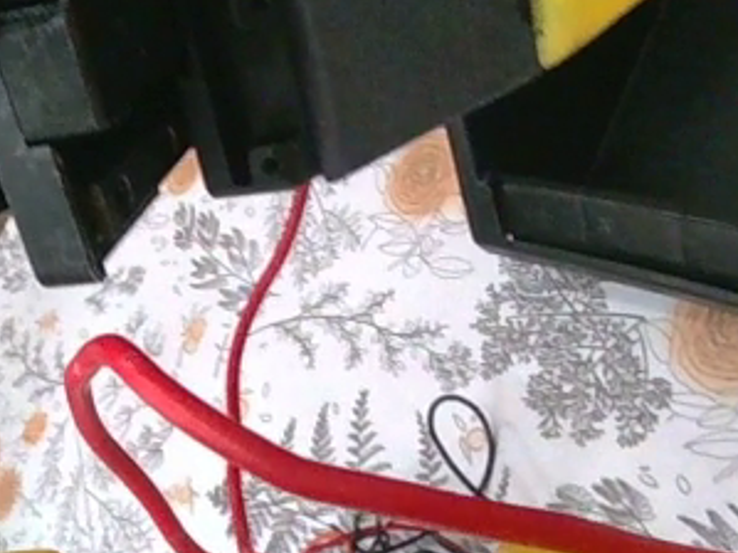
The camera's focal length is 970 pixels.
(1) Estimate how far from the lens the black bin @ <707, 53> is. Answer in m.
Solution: 0.322m
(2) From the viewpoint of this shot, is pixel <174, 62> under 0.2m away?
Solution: yes
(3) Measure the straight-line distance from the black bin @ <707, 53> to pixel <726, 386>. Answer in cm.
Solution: 11.1cm
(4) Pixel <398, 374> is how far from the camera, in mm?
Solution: 363mm
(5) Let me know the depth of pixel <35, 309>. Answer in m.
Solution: 0.571m
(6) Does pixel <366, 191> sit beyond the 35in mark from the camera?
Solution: no
